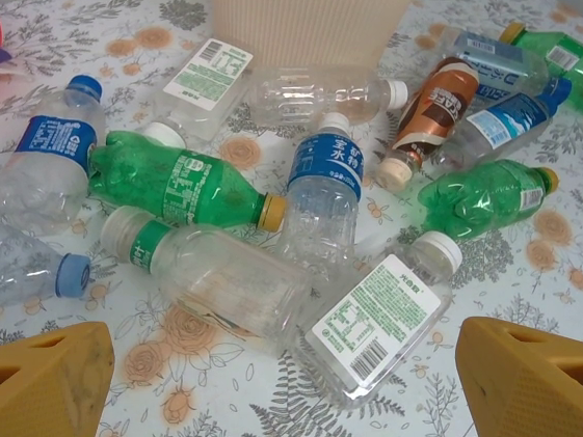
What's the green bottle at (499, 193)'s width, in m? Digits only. 0.059
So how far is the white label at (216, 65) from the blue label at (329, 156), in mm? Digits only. 160
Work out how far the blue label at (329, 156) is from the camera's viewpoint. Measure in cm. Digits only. 34.3
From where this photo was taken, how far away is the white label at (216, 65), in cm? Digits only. 41.5
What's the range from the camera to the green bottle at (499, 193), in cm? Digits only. 35.0
